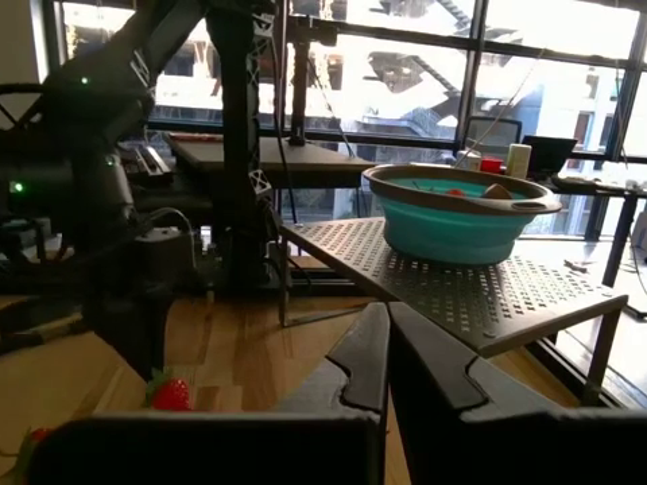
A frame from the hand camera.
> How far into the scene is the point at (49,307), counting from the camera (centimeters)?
32.8cm
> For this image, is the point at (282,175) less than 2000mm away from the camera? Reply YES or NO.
YES
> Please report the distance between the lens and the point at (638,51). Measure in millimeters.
3351mm
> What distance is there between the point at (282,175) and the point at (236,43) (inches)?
19.4in
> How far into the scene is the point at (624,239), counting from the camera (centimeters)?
273.7cm
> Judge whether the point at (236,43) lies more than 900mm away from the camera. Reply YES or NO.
NO
